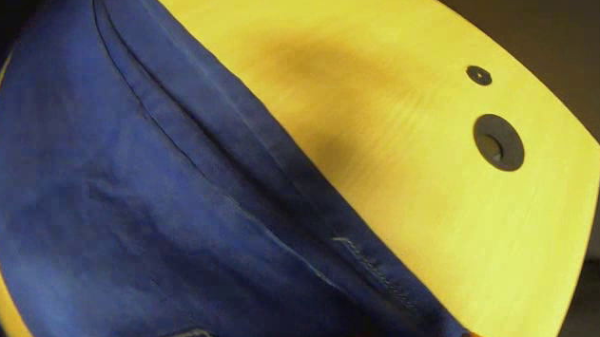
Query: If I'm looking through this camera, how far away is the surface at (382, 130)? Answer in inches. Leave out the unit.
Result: 7.1
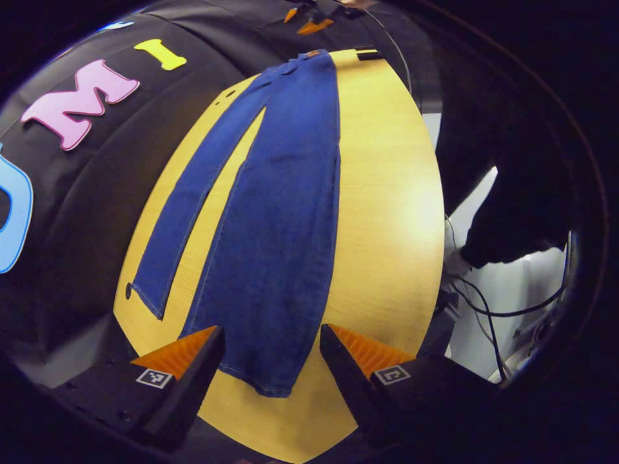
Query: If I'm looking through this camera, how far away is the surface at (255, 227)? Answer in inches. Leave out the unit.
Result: 10.3
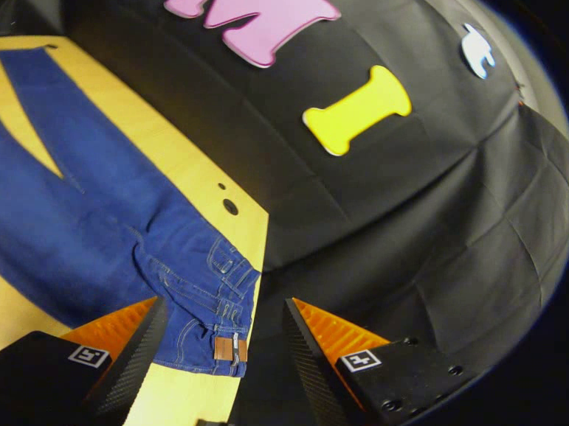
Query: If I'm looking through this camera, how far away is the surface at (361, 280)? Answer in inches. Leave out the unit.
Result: 26.0
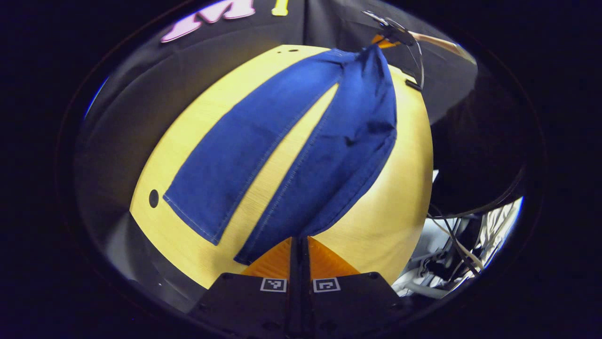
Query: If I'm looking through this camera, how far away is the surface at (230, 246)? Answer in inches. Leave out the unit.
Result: 9.1
